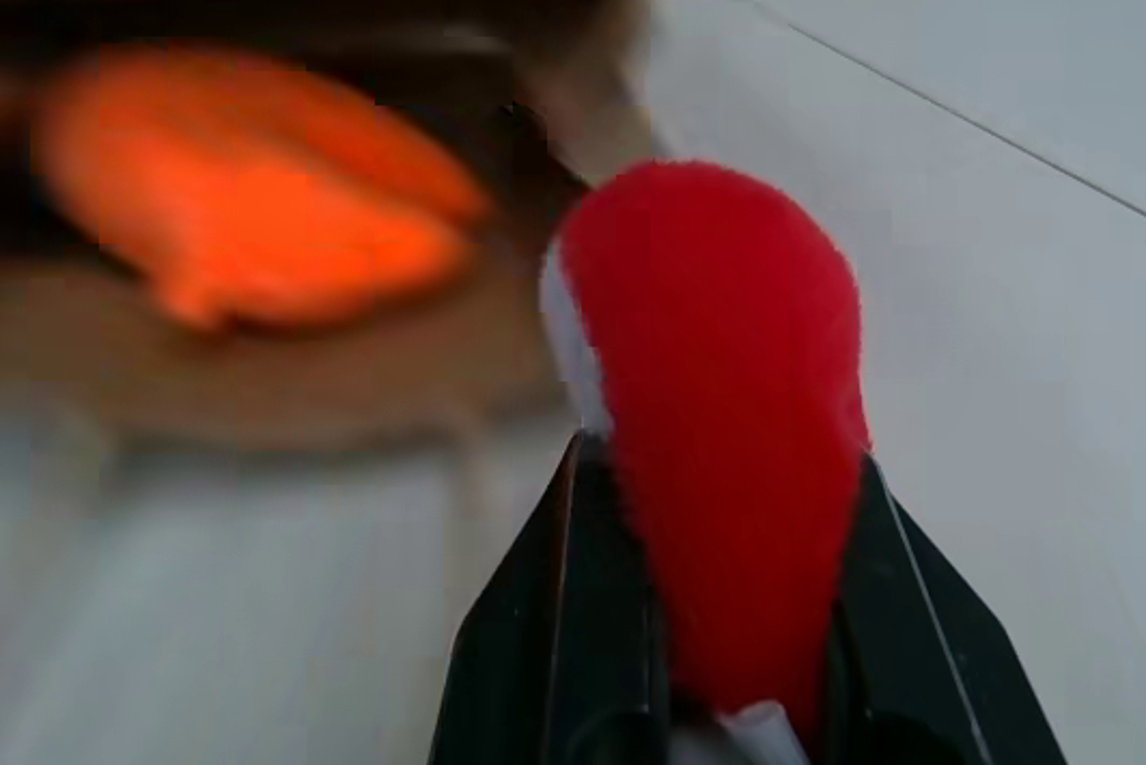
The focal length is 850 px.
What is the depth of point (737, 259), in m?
0.07
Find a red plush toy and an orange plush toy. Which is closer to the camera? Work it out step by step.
Red plush toy: pixel (716, 434), depth ≈ 6.5 cm
Orange plush toy: pixel (263, 218), depth ≈ 16.7 cm
Depths: 6.5 < 16.7
Closer: red plush toy
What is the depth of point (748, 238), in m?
0.07
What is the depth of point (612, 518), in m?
0.07
